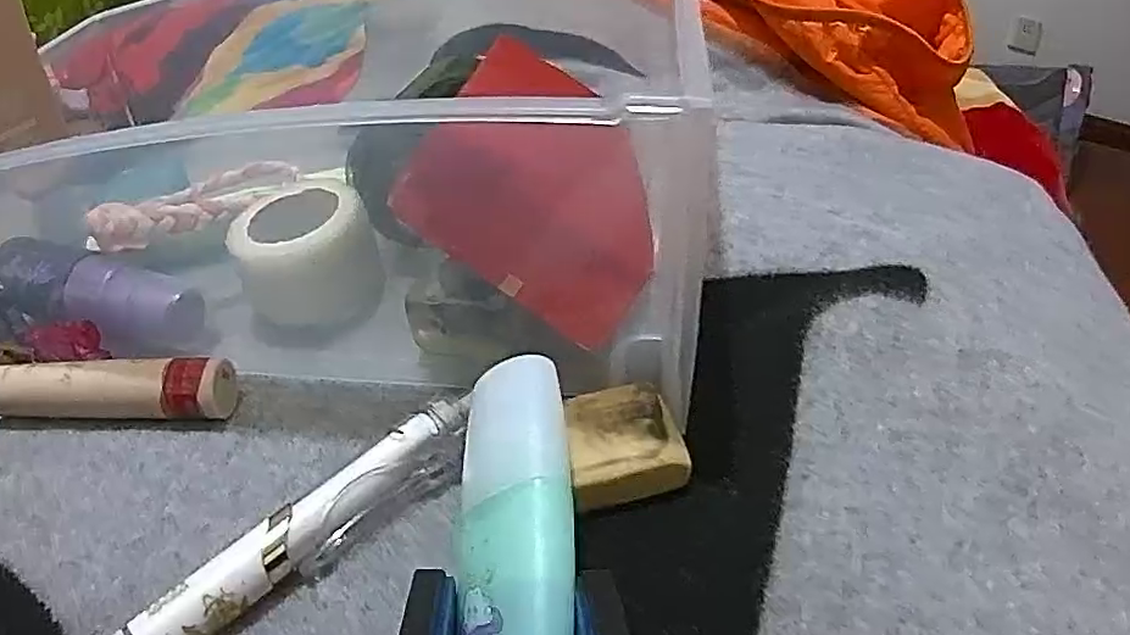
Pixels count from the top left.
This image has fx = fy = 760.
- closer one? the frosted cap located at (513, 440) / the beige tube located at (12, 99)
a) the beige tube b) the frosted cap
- b)
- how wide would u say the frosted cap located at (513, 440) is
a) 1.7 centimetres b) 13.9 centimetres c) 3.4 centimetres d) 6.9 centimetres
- a)
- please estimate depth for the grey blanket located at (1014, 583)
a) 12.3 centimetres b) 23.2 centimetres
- a)
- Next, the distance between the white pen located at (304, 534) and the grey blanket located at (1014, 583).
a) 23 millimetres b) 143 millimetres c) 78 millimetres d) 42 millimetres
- b)
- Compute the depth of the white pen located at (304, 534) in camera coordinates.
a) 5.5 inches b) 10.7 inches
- a)
